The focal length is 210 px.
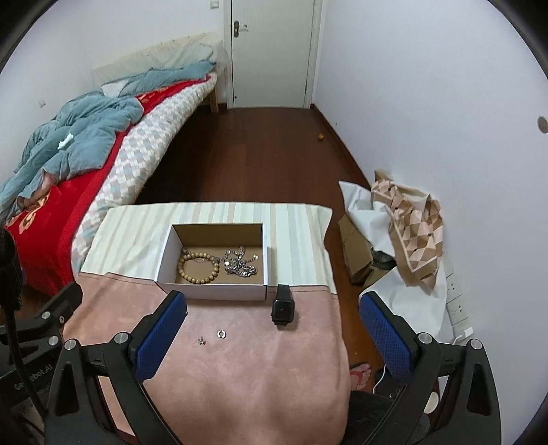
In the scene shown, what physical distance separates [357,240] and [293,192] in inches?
20.73

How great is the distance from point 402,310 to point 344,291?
276 millimetres

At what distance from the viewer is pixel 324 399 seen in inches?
9.93

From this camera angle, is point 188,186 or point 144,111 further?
point 188,186

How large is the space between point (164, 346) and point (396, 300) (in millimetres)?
767

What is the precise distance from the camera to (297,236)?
0.447m

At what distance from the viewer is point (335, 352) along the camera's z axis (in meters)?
0.306

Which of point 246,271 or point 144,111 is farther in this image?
point 144,111

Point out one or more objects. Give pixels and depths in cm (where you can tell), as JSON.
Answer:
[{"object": "open white cardboard box", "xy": [212, 290], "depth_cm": 31.2}, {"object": "black smartwatch", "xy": [283, 308], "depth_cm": 30.5}, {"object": "wooden bead bracelet", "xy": [198, 269]}, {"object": "tangled silver chain", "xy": [239, 265]}]

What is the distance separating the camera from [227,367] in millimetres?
282

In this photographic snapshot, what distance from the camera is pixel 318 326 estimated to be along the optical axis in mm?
332

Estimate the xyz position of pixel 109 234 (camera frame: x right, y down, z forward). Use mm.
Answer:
(-415, 5, 421)

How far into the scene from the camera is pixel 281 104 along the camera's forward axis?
80.66 inches

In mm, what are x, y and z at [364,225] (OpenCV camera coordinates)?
(357, -27, 761)

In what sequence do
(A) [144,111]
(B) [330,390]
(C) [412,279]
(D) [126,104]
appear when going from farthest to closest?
(A) [144,111], (D) [126,104], (C) [412,279], (B) [330,390]

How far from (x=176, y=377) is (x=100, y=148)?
755mm

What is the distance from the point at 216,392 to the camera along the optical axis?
9.97 inches

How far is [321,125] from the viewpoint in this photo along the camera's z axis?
5.968ft
